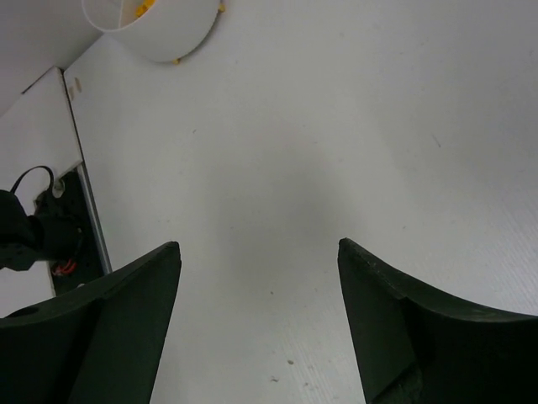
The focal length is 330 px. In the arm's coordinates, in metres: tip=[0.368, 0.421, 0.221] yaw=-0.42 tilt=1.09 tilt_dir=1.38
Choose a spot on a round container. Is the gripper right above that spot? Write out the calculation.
Round container: at (174, 25)
Spot straight below the gripper: (344, 253)
Offset right in the picture ≈ -0.163 m
Offset up in the picture ≈ 0.252 m
Picture right, in the arm's axes = (cos(yaw), sin(yaw)) = (cos(-0.42), sin(-0.42)) = (0.913, -0.408)
Picture up, in the arm's axes = (-sin(yaw), cos(yaw)) = (0.408, 0.913)
Move = offset right * picture right + offset up * picture up = -0.163 * (0.913, -0.408) + 0.252 * (0.408, 0.913) = (-0.046, 0.297) m
Target = tip + move = (0.368, 0.421) + (-0.046, 0.297) = (0.322, 0.718) m
Length of the move = sqrt((-0.046)^2 + 0.297^2) = 0.301 m
Lined up (within 0.02 m)? 0.301 >= 0.02, so no
